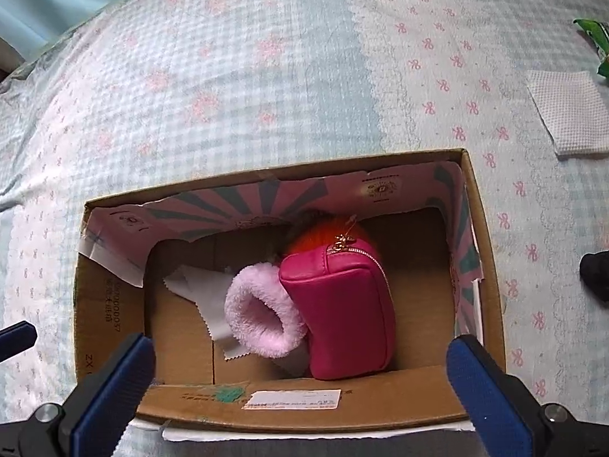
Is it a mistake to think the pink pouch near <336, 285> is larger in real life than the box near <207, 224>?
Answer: yes
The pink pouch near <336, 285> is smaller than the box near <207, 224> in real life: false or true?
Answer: true
